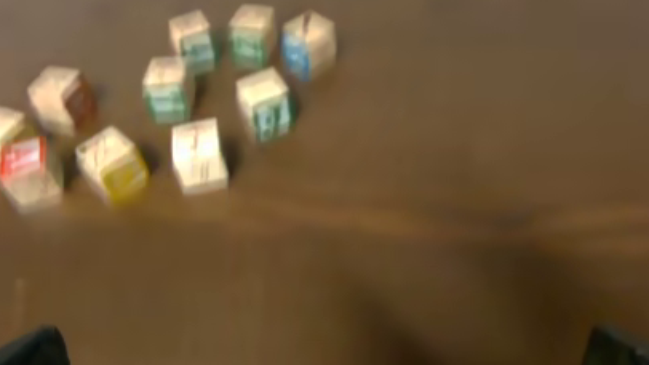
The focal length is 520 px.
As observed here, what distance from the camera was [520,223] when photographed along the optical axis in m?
0.303

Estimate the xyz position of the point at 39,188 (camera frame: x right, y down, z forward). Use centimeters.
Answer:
(-18.8, 0.4, 33.7)

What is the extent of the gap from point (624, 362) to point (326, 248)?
0.740 feet

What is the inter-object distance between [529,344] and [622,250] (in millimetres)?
81

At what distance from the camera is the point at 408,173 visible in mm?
335

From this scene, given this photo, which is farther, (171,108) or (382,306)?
(171,108)

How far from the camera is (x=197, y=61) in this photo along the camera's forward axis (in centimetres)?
42.1

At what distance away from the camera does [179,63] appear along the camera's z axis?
0.380 metres

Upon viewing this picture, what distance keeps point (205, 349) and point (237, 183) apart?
11.3 centimetres

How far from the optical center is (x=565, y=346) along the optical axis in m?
0.255

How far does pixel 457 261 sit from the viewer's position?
0.291 m

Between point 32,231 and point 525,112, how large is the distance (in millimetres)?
338

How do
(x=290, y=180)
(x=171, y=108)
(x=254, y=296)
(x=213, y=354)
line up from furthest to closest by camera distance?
(x=171, y=108)
(x=290, y=180)
(x=254, y=296)
(x=213, y=354)

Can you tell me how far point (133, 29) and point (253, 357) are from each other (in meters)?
0.338

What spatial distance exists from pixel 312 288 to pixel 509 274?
0.353ft

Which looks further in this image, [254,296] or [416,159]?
[416,159]

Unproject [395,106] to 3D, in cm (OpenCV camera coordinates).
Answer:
(5.1, -5.5, 37.6)

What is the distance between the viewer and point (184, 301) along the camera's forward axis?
0.288 m

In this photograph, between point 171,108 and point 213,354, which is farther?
point 171,108

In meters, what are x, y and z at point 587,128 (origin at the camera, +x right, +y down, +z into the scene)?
(0.175, -0.036, 0.347)

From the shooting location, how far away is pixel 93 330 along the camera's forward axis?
281 mm

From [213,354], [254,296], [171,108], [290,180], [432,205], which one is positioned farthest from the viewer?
[171,108]

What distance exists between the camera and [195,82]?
1.318ft
